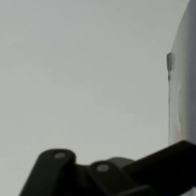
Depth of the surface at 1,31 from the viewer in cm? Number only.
70.4
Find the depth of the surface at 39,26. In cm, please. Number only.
69.2
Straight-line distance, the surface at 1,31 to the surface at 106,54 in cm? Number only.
21.3
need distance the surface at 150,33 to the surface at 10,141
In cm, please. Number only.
38.1
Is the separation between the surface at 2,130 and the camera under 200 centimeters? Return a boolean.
true
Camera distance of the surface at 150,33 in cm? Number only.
68.6
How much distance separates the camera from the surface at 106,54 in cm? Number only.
70.2
